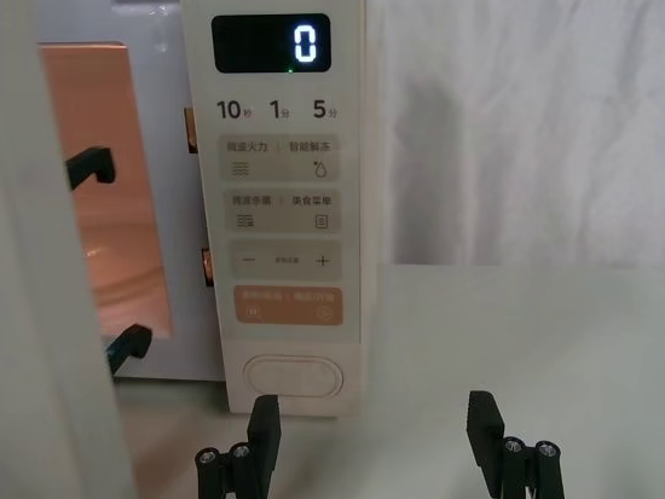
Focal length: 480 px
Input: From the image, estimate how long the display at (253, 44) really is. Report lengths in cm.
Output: 5.2 cm
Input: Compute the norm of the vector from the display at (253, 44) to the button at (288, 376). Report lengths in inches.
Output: 7.0 in
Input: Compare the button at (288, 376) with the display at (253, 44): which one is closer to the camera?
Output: the display
